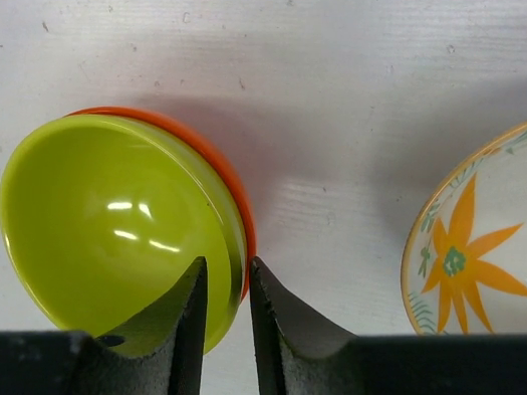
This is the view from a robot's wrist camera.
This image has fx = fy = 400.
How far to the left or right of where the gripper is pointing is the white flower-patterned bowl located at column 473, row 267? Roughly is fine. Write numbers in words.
Right by eleven centimetres
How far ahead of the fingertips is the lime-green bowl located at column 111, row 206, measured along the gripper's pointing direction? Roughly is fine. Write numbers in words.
Four centimetres
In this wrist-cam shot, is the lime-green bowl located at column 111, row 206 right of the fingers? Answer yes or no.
No
